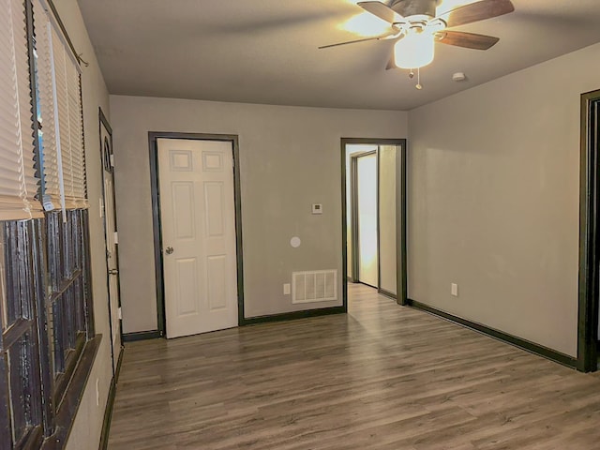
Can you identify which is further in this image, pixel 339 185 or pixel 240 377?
pixel 339 185

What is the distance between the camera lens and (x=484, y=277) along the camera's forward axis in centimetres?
407

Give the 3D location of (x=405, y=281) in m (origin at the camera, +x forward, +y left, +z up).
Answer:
(5.25, -1.38, -0.74)

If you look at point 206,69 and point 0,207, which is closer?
point 0,207

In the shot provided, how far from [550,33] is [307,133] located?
2.59 m

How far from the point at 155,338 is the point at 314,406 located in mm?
2148

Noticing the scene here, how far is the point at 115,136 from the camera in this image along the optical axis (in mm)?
3984

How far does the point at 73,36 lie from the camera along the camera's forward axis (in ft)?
6.76

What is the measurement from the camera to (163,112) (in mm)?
4148

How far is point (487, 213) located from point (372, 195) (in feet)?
7.78

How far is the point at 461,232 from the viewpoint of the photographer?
4336 mm

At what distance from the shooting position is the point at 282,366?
345cm

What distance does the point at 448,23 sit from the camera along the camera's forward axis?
7.08ft

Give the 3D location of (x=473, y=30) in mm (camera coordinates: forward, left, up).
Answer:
(2646, -1143, 1279)

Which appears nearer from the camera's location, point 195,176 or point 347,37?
point 347,37

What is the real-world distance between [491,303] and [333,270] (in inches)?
70.4

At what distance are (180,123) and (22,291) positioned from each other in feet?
11.0

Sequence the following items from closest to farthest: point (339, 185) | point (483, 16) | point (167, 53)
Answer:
point (483, 16)
point (167, 53)
point (339, 185)

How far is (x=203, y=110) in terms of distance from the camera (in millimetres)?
4297

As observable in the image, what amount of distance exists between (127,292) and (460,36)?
366 centimetres

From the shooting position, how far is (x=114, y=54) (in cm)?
291

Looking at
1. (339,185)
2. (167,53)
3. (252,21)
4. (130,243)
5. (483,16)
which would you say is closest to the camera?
(483,16)

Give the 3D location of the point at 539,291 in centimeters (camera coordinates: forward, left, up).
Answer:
(349, -208, -57)
